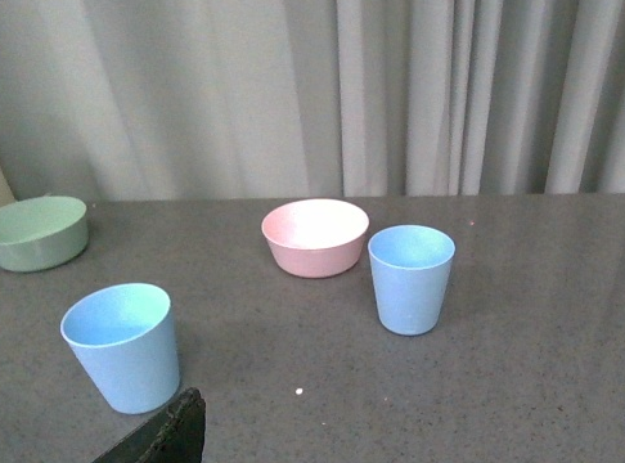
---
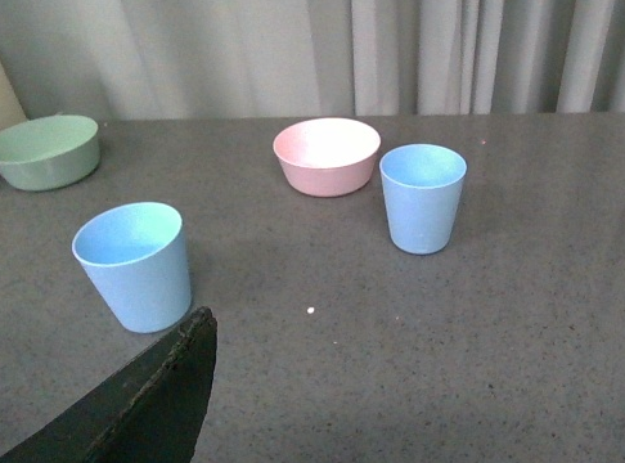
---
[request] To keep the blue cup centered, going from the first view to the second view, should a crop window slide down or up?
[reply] Up.
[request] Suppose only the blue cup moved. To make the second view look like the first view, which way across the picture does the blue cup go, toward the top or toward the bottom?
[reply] Toward the bottom.
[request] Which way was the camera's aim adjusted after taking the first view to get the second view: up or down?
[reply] Down.
